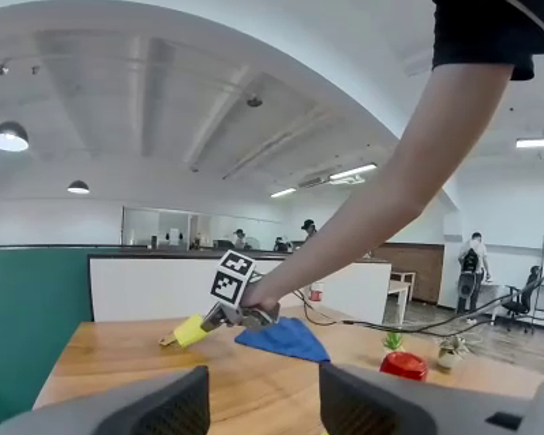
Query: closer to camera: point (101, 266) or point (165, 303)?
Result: point (101, 266)
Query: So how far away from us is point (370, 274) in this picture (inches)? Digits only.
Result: 48.7
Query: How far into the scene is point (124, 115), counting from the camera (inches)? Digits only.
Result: 128.2
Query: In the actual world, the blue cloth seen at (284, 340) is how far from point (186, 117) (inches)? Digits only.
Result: 167.8
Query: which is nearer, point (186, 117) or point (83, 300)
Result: point (83, 300)
